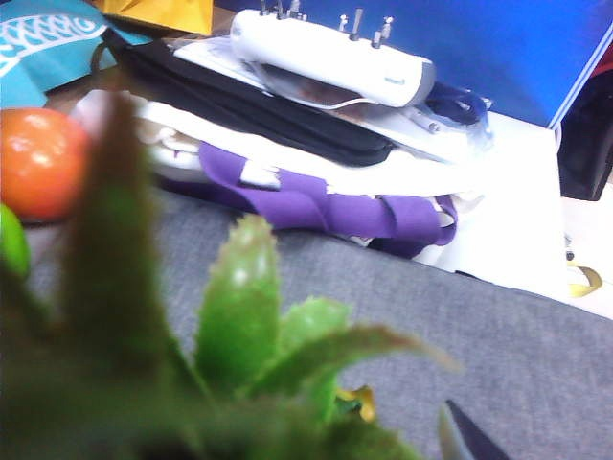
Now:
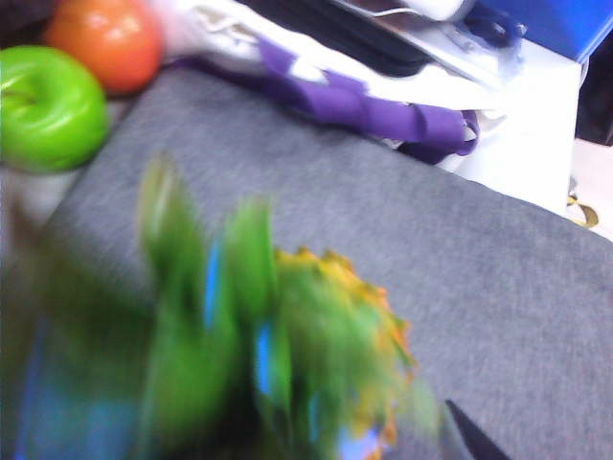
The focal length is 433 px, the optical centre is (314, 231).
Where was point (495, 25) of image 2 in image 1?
[459, 103]
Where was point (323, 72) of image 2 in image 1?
[275, 174]
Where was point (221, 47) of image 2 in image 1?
[160, 159]
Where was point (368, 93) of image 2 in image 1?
[327, 191]
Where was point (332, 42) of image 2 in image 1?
[287, 140]
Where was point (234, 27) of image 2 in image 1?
[172, 137]
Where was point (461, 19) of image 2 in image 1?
[422, 101]
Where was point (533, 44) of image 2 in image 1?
[500, 116]
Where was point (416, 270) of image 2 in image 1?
[404, 397]
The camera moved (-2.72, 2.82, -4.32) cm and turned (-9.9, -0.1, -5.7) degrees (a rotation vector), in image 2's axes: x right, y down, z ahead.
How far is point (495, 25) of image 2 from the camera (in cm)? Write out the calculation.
Same point in image 1: (459, 103)
Lens distortion: small
With the camera's turn undone = (459, 103) rotated by (9.9, 0.1, 5.7) degrees = (486, 33)
Parallax in x = 486 − 495 = -9 px, too small to triangulate
Depth by eye ≈ 48.5 cm
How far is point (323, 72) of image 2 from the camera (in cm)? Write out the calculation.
Same point in image 1: (275, 174)
Lens distortion: small
With the camera's turn undone = (275, 174) rotated by (9.9, 0.1, 5.7) degrees = (284, 92)
Parallax in x = 284 − 323 = -39 px
Pixels from centre = 284 − 314 = -30 px
Depth = (focal length × move right − pixels from centre × move ahead) / parallax = (433 × (-2.72) − (-30) × (-4.32)) / (-39) = (-1177.76 − 129.6) / (-39) = -1307.36 / (-39) = 33.5 cm
